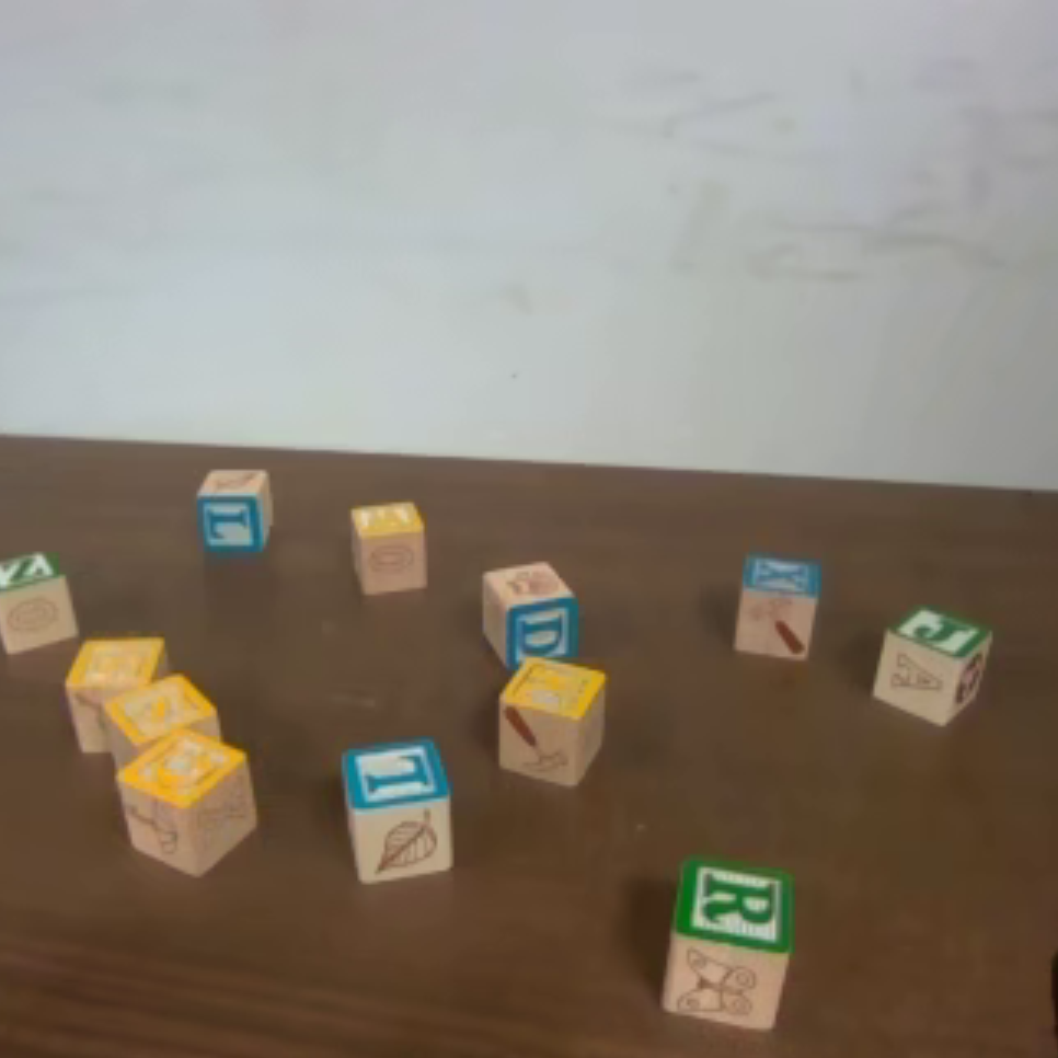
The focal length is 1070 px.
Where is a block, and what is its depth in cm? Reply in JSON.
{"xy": [731, 931], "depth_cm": 28.0}
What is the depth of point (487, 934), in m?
0.32
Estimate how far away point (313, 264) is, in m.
0.61
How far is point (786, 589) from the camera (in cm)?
44.7
